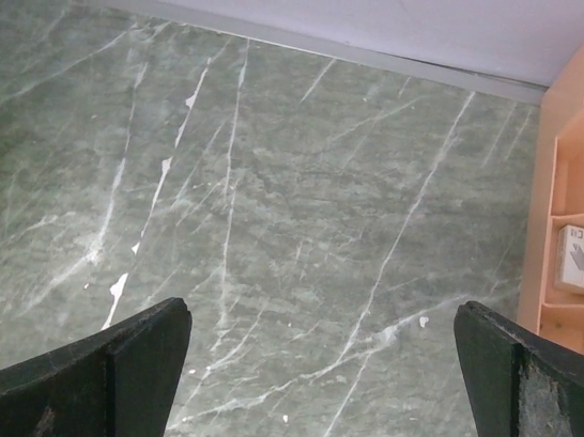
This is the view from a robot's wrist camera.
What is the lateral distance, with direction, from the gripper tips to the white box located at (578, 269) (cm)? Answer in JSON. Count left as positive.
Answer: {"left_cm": -20.4}
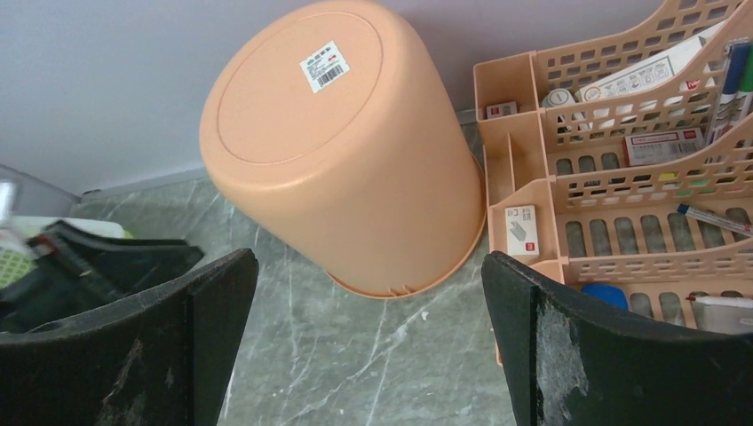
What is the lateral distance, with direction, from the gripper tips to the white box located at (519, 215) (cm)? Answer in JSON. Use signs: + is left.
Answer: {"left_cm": -14.7}
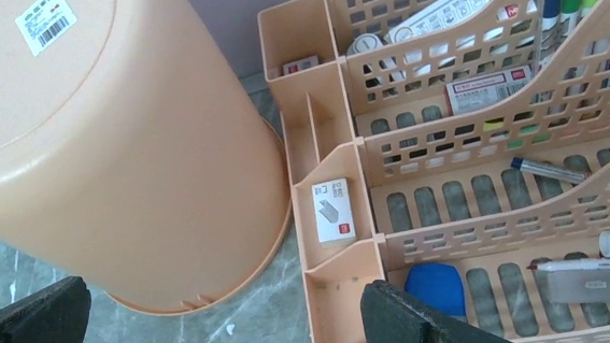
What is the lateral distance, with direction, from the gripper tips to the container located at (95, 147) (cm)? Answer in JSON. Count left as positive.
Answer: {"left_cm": 7.1}
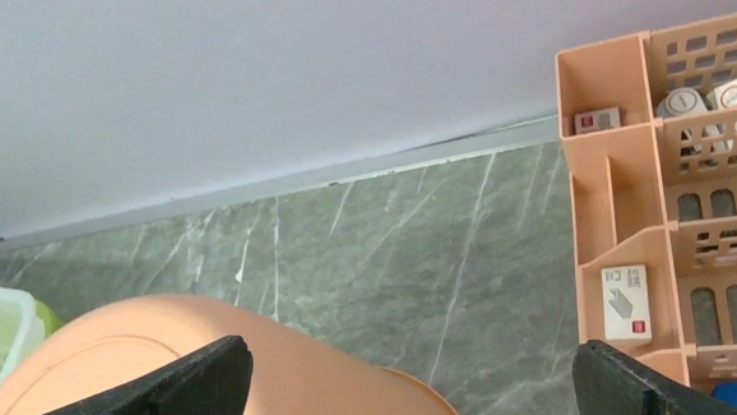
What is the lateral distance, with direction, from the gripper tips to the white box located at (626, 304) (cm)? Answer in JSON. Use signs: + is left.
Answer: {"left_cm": -14.0}
